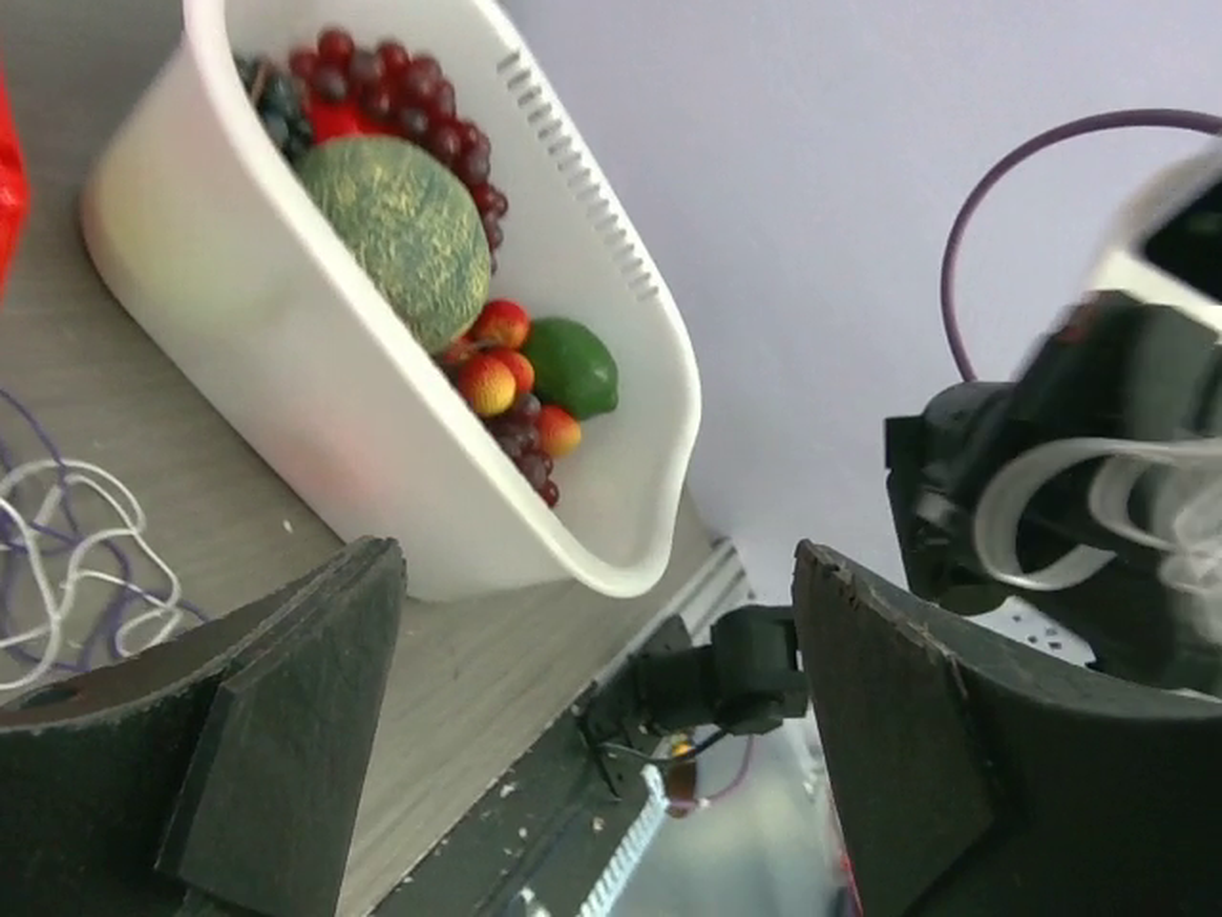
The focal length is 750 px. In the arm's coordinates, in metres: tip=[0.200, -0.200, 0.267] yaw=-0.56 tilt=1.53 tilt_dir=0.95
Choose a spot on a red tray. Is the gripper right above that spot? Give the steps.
Red tray: at (14, 186)
Where the gripper would land: (18, 754)
Gap right in the picture ≈ -0.098 m
Gap up in the picture ≈ 0.151 m
Picture right, in the arm's axes = (cos(yaw), sin(yaw)) = (cos(-0.56), sin(-0.56)) = (0.847, -0.531)
Picture up, in the arm's axes = (-sin(yaw), cos(yaw)) = (0.531, 0.847)
Move = gap right × picture right + gap up × picture up = -0.098 × (0.847, -0.531) + 0.151 × (0.531, 0.847) = (-0.003, 0.180) m
Target = tip + move = (0.200, -0.200) + (-0.003, 0.180) = (0.197, -0.020) m
Length of the move = √((-0.003)² + 0.180²) = 0.180 m
Lined up (within 0.02 m)? 0.180 ≥ 0.02, so no
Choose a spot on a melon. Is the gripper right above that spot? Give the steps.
Melon: at (405, 218)
Where the gripper would land: (18, 754)
Gap right in the picture ≈ 0.022 m
Gap up in the picture ≈ 0.237 m
Picture right, in the arm's axes = (cos(yaw), sin(yaw)) = (cos(-0.56), sin(-0.56)) = (0.847, -0.531)
Picture up, in the arm's axes = (-sin(yaw), cos(yaw)) = (0.531, 0.847)
Move = gap right × picture right + gap up × picture up = 0.022 × (0.847, -0.531) + 0.237 × (0.531, 0.847) = (0.144, 0.189) m
Target = tip + move = (0.200, -0.200) + (0.144, 0.189) = (0.344, -0.011) m
Length of the move = √(0.144² + 0.189²) = 0.238 m
Lined up (within 0.02 m)? 0.238 ≥ 0.02, so no
